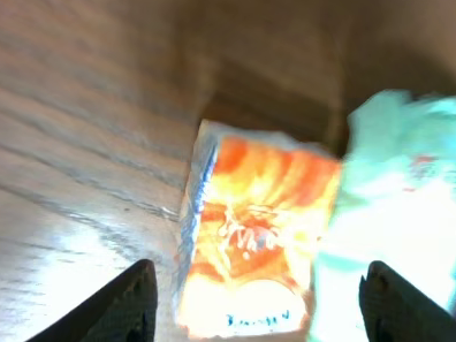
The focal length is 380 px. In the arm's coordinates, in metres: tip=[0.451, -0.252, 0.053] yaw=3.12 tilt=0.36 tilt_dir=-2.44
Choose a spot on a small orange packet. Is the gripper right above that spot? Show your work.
Small orange packet: pixel (263, 179)
Spot straight below the gripper: (230, 233)
Error right in the image ≈ 0.013 m
Error up in the image ≈ 0.017 m
Image right, in the arm's axes = (cos(yaw), sin(yaw)) = (cos(3.12), sin(3.12)) = (-1.000, 0.022)
Image up, in the arm's axes = (-sin(yaw), cos(yaw)) = (-0.022, -1.000)
Move = error right × image right + error up × image up = 0.013 × (-1.000, 0.022) + 0.017 × (-0.022, -1.000) = (-0.013, -0.017) m
New position = tip + move = (0.451, -0.252) + (-0.013, -0.017) = (0.438, -0.269) m
Length of the move = √((-0.013)² + (-0.017)²) = 0.021 m
Lined up (within 0.02 m)? 0.021 ≥ 0.02, so no
